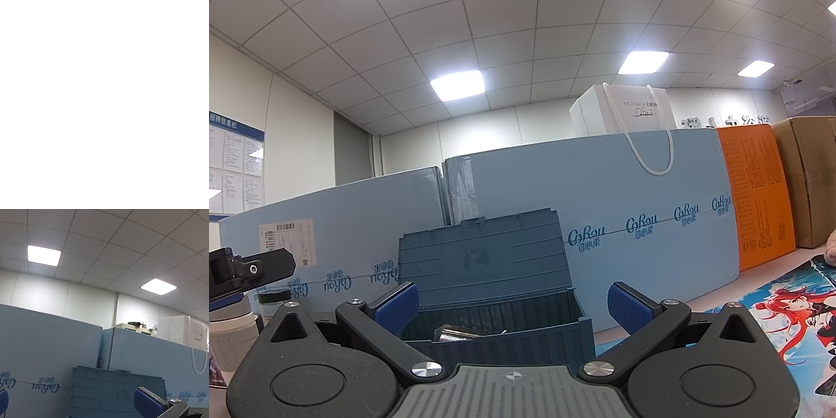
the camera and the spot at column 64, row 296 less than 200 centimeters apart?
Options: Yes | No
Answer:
No
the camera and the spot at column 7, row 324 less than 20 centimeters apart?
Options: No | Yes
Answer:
No
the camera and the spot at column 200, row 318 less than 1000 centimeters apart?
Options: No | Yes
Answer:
Yes
